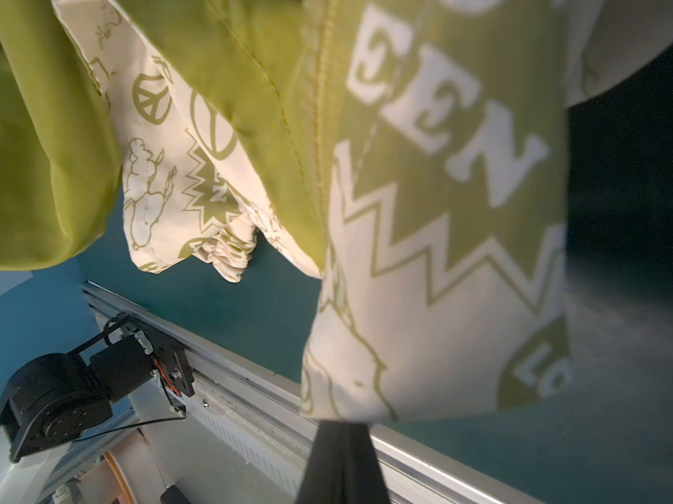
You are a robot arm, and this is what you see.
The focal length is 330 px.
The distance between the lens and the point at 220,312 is 30.0 cm.
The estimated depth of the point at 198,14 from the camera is 10.1 cm.
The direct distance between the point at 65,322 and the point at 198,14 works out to 74.6 cm.
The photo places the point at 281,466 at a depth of 32.6 cm.
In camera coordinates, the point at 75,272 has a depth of 64.2 cm.
